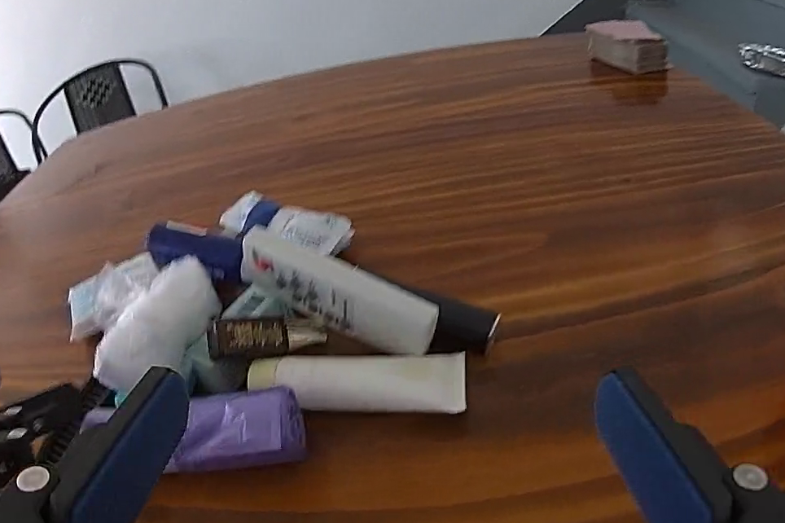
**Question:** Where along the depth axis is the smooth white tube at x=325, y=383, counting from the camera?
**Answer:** 212mm

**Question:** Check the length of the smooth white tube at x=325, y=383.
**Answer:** 98mm

